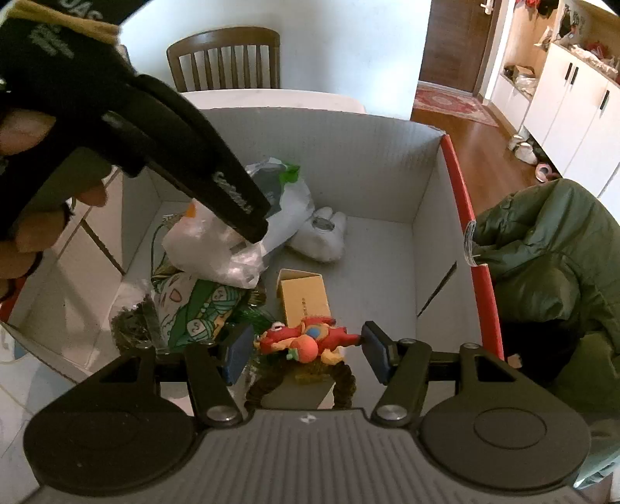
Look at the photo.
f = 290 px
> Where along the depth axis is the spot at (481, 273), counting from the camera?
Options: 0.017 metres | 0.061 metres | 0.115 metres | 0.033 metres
0.115 metres
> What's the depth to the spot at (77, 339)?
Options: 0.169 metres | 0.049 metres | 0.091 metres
0.169 metres
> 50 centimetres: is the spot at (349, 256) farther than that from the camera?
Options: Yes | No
No
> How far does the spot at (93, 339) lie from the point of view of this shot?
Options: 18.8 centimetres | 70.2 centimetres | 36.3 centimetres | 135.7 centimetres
18.8 centimetres
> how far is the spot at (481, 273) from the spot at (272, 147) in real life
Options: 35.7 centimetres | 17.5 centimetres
17.5 centimetres
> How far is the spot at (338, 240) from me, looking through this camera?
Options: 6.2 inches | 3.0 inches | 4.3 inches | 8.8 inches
8.8 inches
